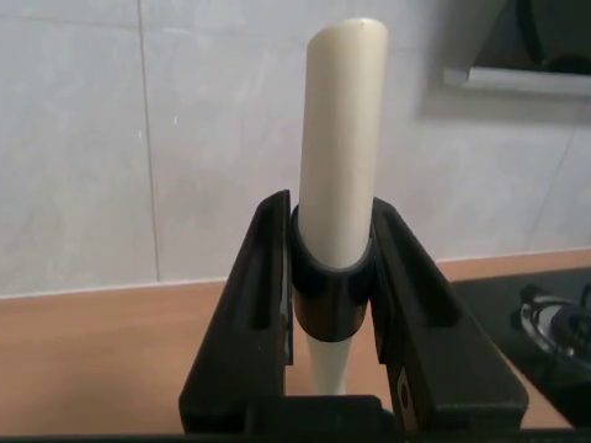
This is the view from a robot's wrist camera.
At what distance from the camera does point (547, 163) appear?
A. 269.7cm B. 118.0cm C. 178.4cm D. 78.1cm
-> D. 78.1cm
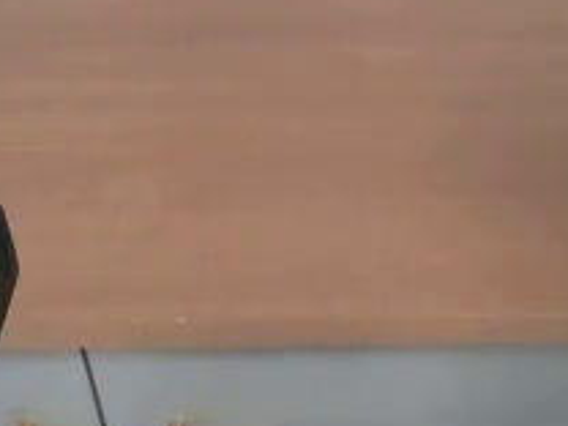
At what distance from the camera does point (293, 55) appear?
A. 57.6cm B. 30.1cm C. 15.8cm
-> A. 57.6cm
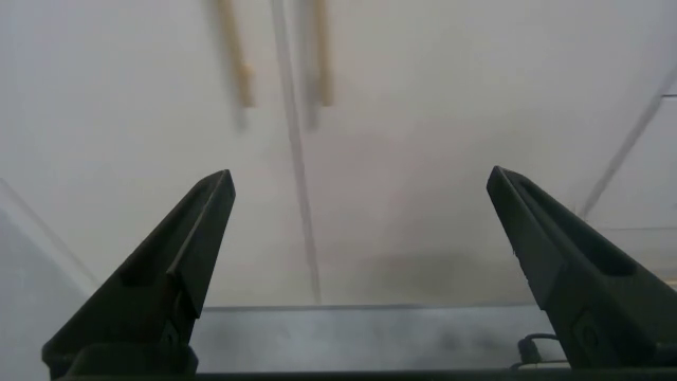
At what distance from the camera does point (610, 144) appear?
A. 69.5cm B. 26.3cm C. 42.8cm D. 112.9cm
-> C. 42.8cm
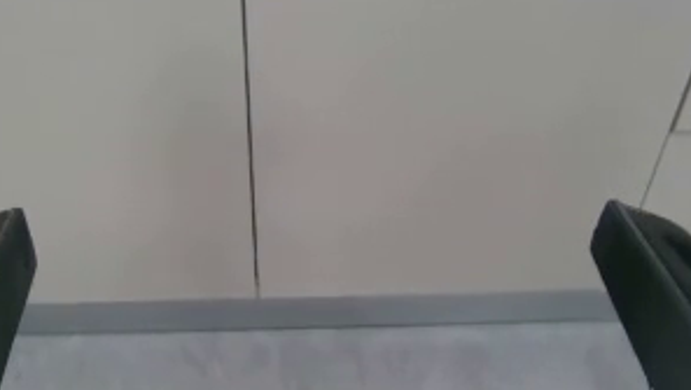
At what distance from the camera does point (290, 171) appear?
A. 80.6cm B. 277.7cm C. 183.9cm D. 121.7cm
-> A. 80.6cm
